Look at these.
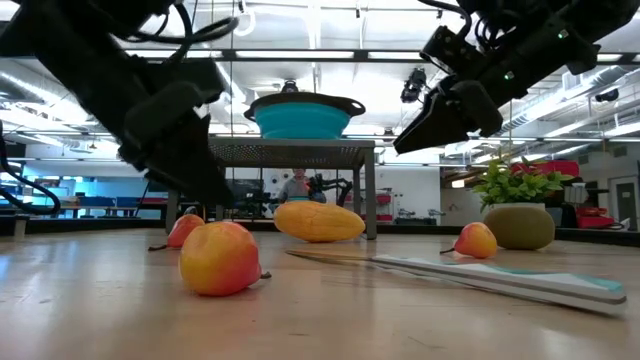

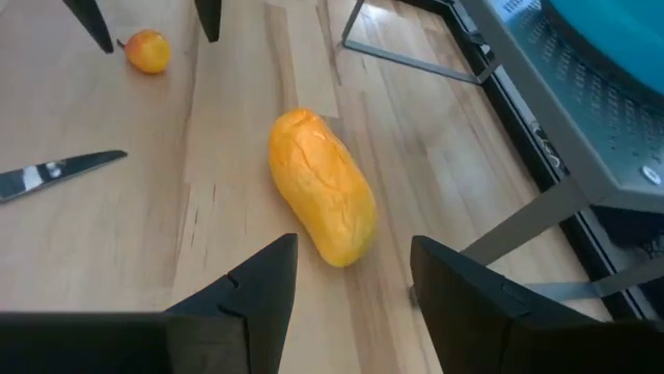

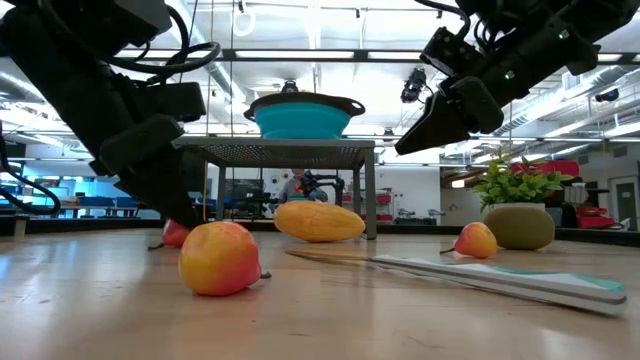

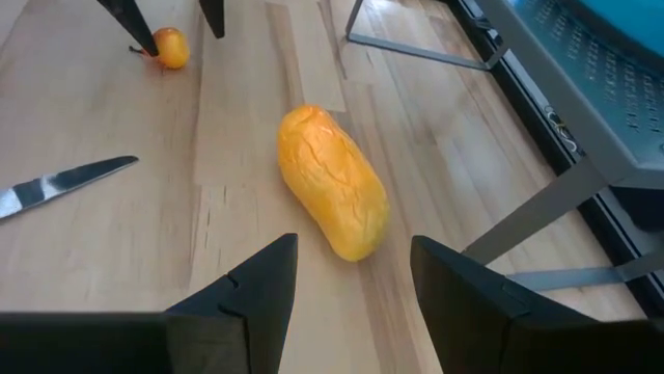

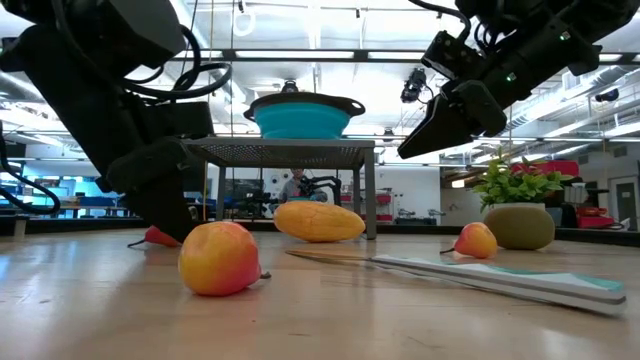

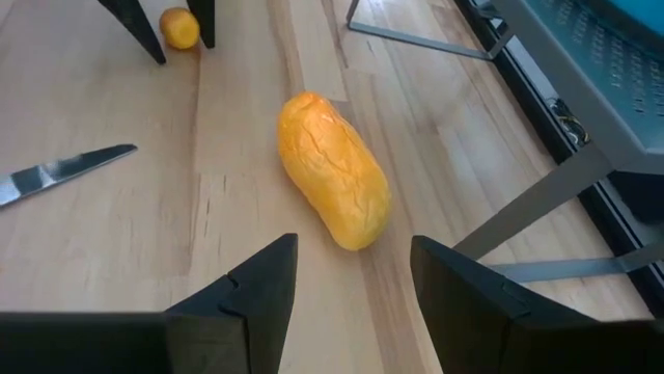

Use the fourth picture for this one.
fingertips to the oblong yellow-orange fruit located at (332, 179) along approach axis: 11.0 cm
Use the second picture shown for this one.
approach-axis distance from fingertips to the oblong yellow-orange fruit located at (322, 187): 10.8 cm
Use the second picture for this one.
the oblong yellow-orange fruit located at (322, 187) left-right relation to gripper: Left
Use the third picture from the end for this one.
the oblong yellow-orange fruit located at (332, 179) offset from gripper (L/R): Left by 0.8 cm
